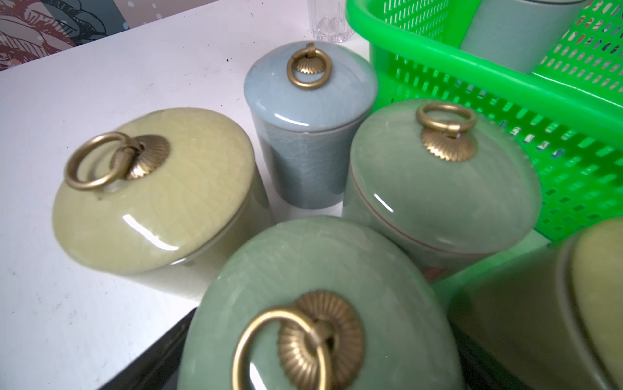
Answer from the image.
Prompt: how much to move the arm left or right and up or down so it lines up with the bright green basket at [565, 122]
(Unit: centimeters) Roughly is fine.
Response: 12 cm to the right, 7 cm up

Prompt: How far is the grey-green tea canister at [444, 186] from the fingertips, broken down into sideways, up-down and forward-back (centimeters)? Roughly is fine.
Response: 5 cm to the right, 5 cm up, 1 cm forward

Prompt: What's the along-axis gap between the gripper tips and the bright green basket (centimeters)? Roughly is fine.
Response: Roughly 4 cm

